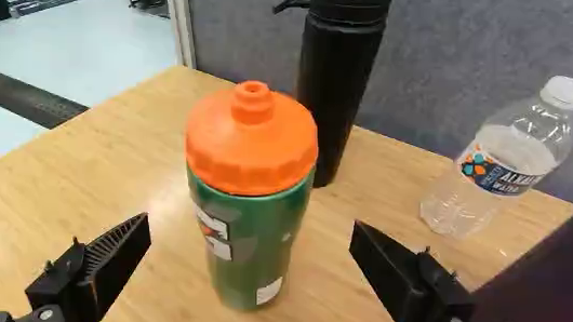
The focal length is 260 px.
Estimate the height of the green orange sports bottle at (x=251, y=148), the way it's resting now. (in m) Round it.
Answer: 0.22
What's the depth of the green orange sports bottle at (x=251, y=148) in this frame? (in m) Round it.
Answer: 0.11
